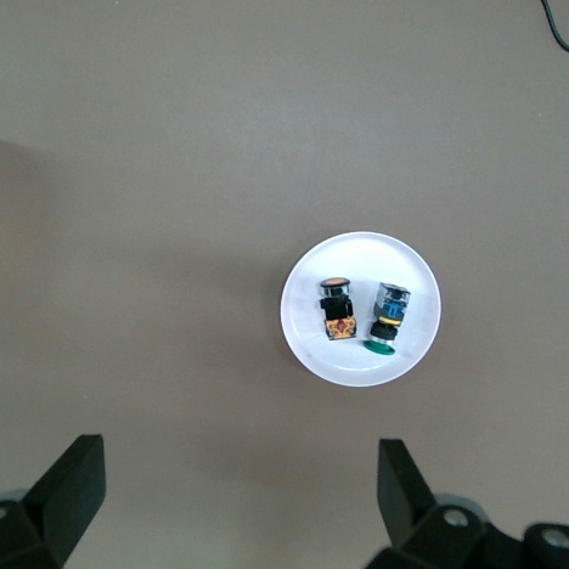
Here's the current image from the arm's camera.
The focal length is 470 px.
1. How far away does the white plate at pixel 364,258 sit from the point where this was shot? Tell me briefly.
The white plate at pixel 364,258 is at a depth of 21.8 in.
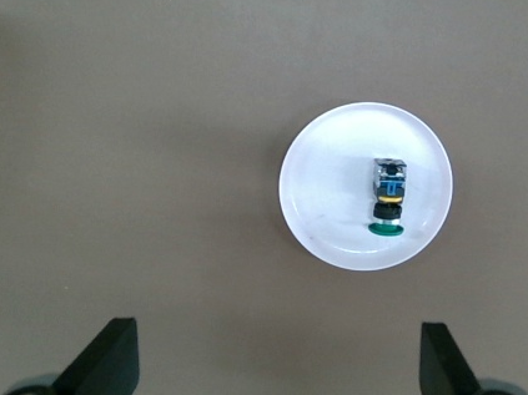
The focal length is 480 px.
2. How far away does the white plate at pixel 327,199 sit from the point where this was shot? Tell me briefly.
The white plate at pixel 327,199 is at a depth of 21.1 in.
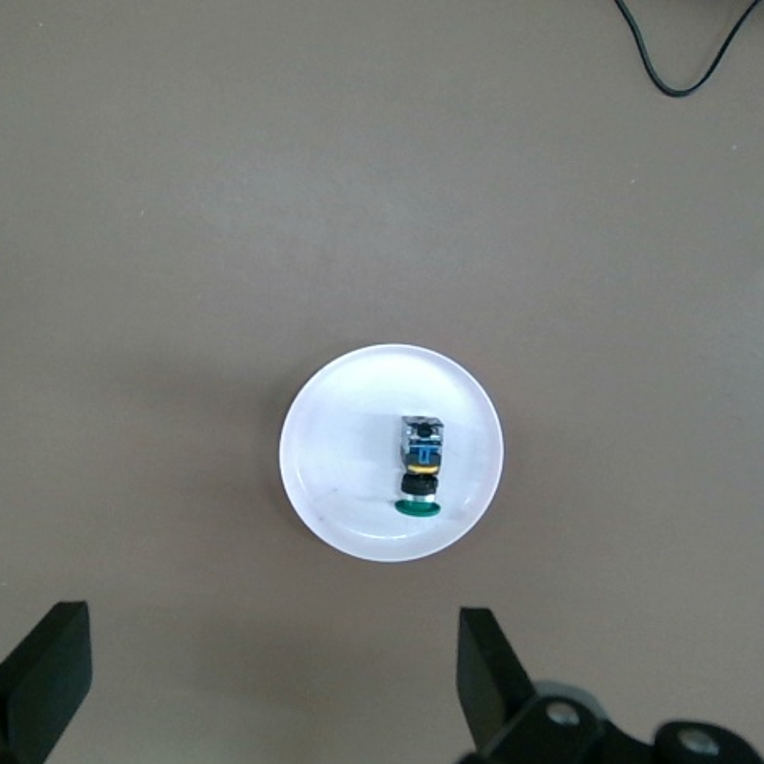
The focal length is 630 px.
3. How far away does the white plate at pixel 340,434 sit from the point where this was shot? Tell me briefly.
The white plate at pixel 340,434 is at a depth of 21.1 in.
